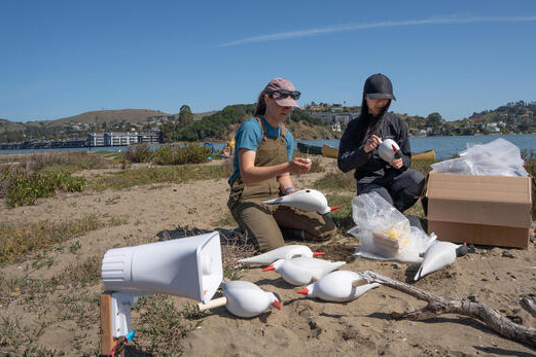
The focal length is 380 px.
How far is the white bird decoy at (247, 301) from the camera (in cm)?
218.6
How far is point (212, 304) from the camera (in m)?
1.972
